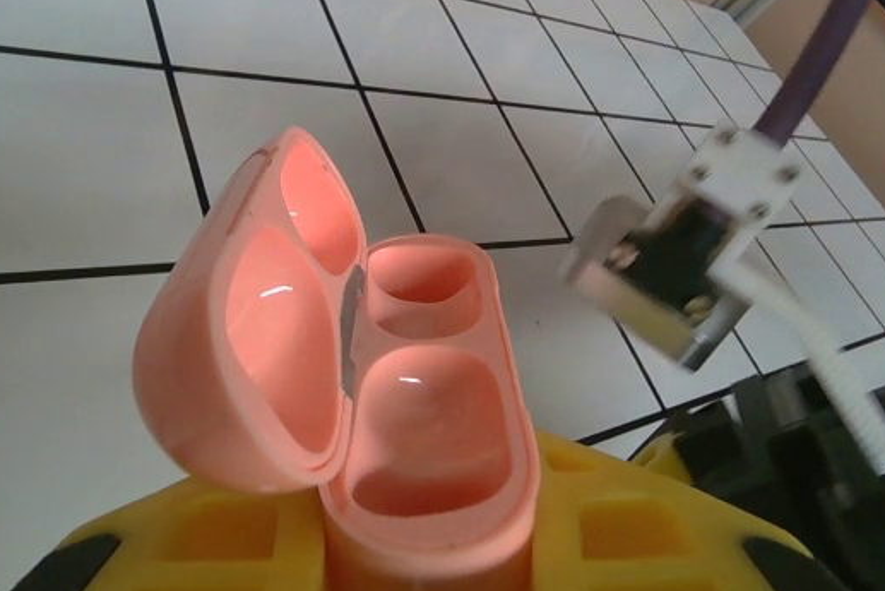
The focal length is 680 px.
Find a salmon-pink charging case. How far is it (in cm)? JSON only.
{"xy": [425, 470], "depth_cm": 7.2}
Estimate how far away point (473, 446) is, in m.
0.074
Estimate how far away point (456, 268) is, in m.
0.098
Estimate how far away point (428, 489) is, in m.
0.071
